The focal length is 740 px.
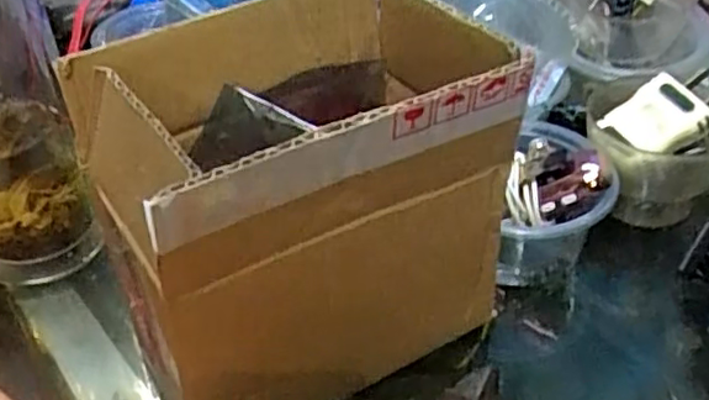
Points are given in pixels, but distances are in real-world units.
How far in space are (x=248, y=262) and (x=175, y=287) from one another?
0.89 inches

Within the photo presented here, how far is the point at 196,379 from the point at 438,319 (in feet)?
0.322

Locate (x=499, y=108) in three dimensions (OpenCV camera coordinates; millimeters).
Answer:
(45, -28, 232)

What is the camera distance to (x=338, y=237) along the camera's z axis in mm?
231

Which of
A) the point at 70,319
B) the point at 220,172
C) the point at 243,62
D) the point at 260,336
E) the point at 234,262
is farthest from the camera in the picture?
the point at 70,319

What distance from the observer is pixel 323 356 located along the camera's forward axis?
0.848ft

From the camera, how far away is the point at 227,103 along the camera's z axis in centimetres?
27.1

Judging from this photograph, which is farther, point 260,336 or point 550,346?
point 550,346

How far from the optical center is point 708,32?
1.267 feet

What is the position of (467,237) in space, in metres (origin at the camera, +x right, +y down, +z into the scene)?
(0.040, 0.013, 0.270)

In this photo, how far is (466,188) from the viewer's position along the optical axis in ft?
0.828

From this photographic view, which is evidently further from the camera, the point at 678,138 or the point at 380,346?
the point at 678,138

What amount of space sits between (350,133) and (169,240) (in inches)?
2.24

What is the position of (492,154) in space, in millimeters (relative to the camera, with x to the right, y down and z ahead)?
(45, -15, 246)

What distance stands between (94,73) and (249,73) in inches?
2.35

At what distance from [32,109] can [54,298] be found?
0.088 metres

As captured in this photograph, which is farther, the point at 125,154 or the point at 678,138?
the point at 678,138

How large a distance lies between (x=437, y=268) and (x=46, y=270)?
0.188 metres

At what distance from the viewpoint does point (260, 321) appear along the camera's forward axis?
23.4cm

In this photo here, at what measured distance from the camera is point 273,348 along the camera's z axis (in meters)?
0.244

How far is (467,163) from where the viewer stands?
24.3 cm

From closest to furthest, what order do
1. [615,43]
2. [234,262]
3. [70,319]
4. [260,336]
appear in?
1. [234,262]
2. [260,336]
3. [70,319]
4. [615,43]

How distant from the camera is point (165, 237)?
0.189 m
